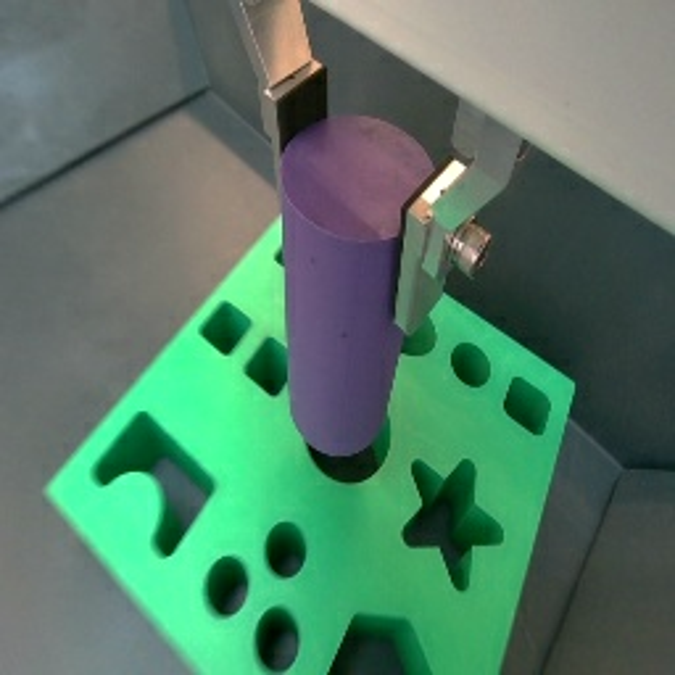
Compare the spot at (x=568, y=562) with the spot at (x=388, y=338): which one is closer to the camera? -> the spot at (x=388, y=338)
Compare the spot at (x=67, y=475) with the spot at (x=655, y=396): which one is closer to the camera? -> the spot at (x=67, y=475)
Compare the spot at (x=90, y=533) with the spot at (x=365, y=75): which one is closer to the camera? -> the spot at (x=90, y=533)
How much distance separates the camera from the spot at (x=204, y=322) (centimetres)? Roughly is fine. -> 27 centimeters
